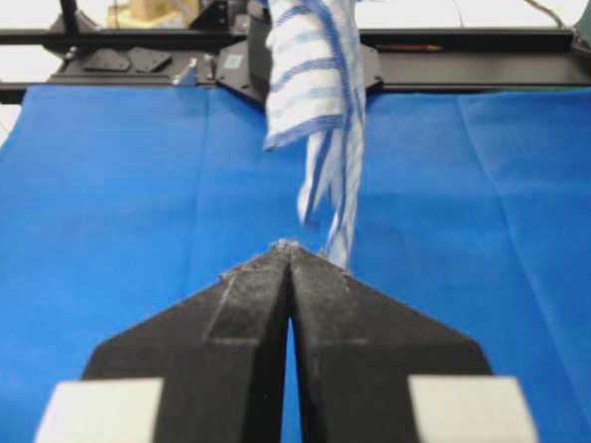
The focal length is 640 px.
**Please identify which of the spot at pixel (513, 116) and the spot at pixel (118, 262) is nearest the camera.**
the spot at pixel (118, 262)

**Estimate the distance between the camera and the spot at pixel (370, 178).**
about 25.5 inches

**What depth does the camera see the spot at pixel (9, 250) at?**
about 22.1 inches

**Give me the direct distance from the spot at pixel (513, 116) to the spot at pixel (456, 47).**
about 9.2 inches

**Which one is farther, camera-wise: the spot at pixel (395, 95) or the spot at pixel (358, 254)?**
the spot at pixel (395, 95)

**What distance separates the spot at pixel (456, 47) from the camera?**
about 37.0 inches

